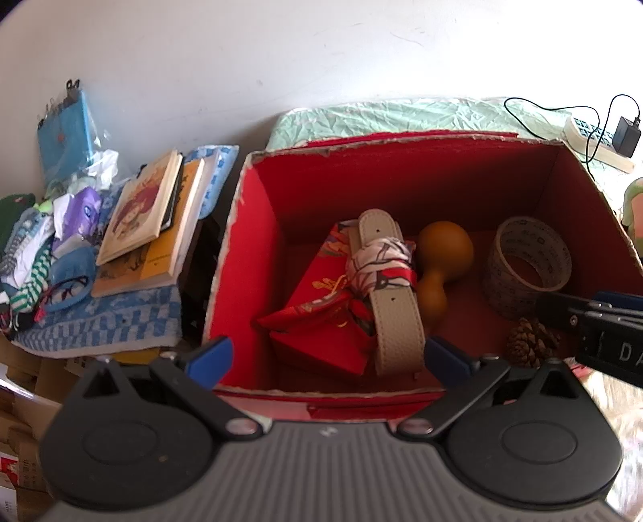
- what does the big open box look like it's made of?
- It looks like cardboard, with a red inside.
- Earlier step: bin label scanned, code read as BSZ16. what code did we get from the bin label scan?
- The bin label scan read BSZ16.
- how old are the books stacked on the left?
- Can't tell the age of the books from a photo.
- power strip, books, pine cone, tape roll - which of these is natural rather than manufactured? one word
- Cone
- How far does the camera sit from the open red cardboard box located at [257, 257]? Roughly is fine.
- Around 0.24 metres.
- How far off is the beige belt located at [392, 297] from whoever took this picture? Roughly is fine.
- Around 0.20 metres.
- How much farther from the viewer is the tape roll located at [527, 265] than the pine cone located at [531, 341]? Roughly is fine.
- Around 0.08 metres.
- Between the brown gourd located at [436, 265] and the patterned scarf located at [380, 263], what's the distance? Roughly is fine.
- Around 0.07 metres.
